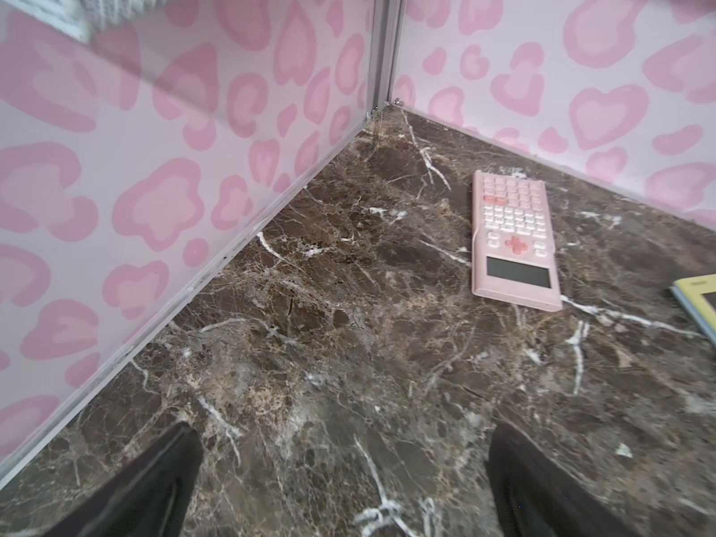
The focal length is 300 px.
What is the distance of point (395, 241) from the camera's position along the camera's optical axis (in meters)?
0.336

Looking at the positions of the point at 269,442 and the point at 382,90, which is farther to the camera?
the point at 382,90

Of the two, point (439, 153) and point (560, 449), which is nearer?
point (560, 449)

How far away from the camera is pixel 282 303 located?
0.960 feet

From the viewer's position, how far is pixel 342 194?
37.7 centimetres

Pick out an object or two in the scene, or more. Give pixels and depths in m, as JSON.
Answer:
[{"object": "pink calculator", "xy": [514, 242], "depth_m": 0.321}]

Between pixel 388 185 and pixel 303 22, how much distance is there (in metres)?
0.192

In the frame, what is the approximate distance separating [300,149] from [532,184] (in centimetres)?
29.5

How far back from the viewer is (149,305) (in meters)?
0.297

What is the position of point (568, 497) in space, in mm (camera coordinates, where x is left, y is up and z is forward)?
(-45, -46, 67)

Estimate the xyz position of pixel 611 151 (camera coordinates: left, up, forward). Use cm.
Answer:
(-31.0, 13.5, 38.5)

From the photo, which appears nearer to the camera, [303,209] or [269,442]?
[269,442]

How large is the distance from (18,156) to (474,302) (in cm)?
36.3

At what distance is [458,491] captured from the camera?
0.220 m

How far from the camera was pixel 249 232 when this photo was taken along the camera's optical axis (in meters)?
0.343

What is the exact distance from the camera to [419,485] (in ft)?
0.724

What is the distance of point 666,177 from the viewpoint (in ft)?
1.234

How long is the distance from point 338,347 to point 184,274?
18.7 centimetres
